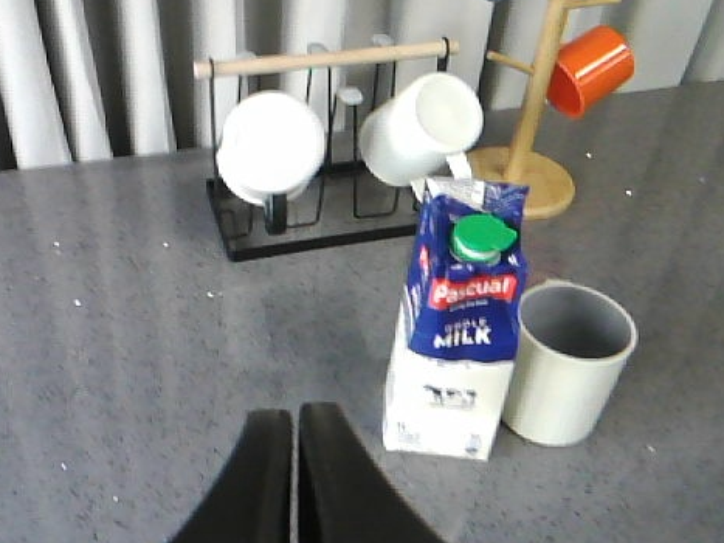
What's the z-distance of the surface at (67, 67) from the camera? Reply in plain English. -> Roughly 777 mm.
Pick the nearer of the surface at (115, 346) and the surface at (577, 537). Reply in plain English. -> Looks like the surface at (577, 537).
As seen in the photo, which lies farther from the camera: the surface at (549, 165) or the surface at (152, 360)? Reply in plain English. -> The surface at (549, 165) is further.
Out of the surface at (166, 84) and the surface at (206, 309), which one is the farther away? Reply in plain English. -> The surface at (166, 84) is more distant.
